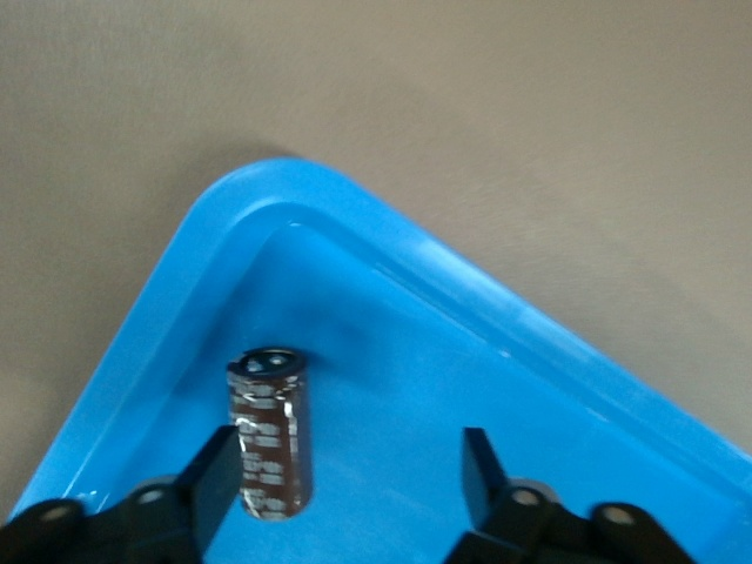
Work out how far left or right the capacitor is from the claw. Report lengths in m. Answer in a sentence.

The horizontal offset in the image from the tool tip to the capacitor is 0.028 m to the left.

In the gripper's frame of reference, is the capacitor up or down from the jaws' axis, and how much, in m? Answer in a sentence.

In the eye-in-hand camera, the up/down gap between the gripper's aim and the capacitor is 0.012 m up.

